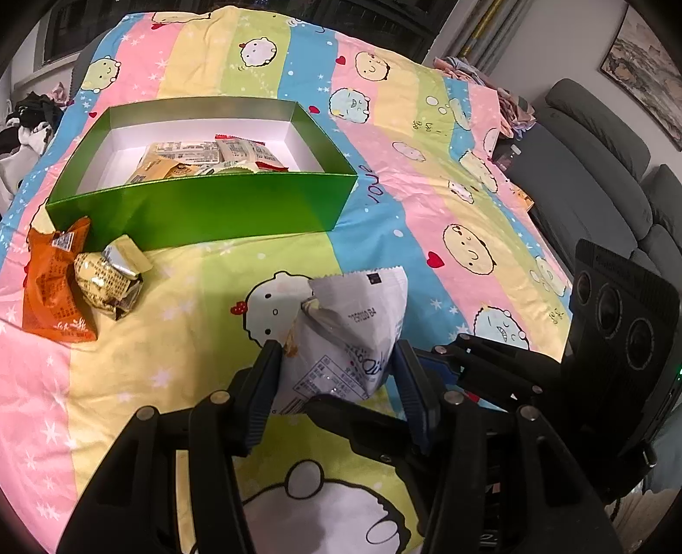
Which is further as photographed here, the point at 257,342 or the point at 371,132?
the point at 371,132

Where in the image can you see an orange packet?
(51, 287)

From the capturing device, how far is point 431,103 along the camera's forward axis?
1.882 feet

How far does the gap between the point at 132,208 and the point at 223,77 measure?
406 millimetres

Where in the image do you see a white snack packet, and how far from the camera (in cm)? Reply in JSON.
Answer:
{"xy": [352, 325], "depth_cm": 9.5}

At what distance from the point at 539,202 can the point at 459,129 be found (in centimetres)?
37.1

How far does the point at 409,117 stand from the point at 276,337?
639mm

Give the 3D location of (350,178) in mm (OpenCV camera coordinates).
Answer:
(9, -86, 221)

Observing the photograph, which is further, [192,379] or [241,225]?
[241,225]

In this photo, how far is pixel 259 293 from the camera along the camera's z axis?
0.674 feet

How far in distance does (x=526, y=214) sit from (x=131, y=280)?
916 millimetres

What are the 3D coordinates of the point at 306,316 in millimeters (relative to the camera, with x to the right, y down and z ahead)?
(-14, 16, 104)

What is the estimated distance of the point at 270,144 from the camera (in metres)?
0.34

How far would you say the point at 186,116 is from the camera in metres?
0.25

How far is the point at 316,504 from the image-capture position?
114 millimetres

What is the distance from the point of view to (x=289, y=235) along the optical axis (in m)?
0.25

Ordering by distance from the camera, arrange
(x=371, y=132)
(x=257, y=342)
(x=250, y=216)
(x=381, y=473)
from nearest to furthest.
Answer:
(x=381, y=473)
(x=257, y=342)
(x=250, y=216)
(x=371, y=132)

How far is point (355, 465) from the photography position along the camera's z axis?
139mm

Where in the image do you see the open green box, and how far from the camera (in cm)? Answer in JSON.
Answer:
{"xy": [200, 213], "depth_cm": 18.2}

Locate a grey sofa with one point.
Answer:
[598,140]

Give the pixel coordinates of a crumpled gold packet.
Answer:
(108, 279)

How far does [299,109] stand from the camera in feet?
0.99
